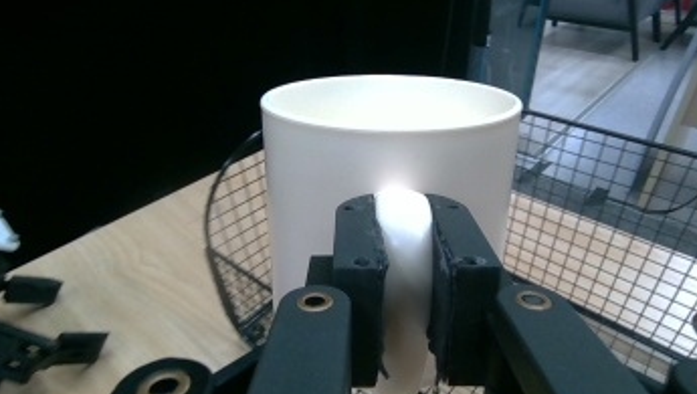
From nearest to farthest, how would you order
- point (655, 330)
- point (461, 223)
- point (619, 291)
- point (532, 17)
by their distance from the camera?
point (461, 223), point (655, 330), point (619, 291), point (532, 17)

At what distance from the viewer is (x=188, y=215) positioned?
1.689ft

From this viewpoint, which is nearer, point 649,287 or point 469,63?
point 649,287

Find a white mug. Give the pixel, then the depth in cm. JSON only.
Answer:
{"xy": [390, 166], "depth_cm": 9.4}

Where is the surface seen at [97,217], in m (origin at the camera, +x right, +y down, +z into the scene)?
(-0.509, 0.042, 0.907)

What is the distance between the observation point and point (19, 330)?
1.023ft

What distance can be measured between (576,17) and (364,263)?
260.7cm

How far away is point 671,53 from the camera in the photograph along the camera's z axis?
2.548 meters

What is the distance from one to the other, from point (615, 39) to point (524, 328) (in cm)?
343.4

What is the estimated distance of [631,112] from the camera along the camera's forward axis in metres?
1.959

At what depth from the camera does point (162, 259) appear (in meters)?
0.454

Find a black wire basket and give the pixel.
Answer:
(623, 247)

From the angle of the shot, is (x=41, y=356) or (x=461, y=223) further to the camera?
(x=41, y=356)

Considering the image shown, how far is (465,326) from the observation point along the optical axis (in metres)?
0.074

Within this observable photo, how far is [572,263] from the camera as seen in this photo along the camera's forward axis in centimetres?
41.1

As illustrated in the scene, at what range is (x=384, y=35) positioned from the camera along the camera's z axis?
4.110 ft

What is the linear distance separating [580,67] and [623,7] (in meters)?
0.445

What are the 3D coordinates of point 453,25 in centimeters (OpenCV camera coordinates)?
(32.1, -52.3, 133.5)

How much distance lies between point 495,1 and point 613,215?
780 millimetres
